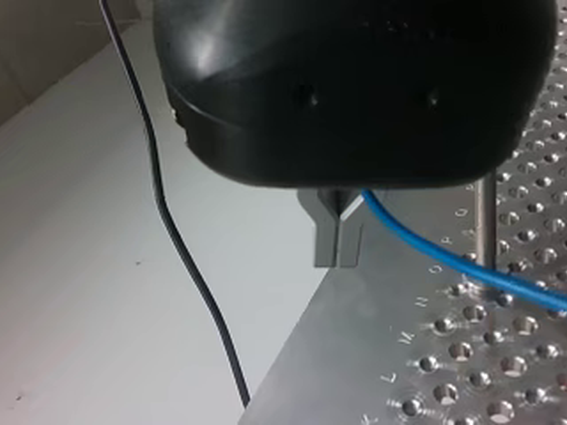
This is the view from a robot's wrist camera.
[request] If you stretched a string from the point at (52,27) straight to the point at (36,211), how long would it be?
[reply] 124 centimeters
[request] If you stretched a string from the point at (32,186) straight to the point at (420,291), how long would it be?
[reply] 183 centimeters
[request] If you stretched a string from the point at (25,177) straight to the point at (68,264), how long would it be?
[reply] 60 centimeters
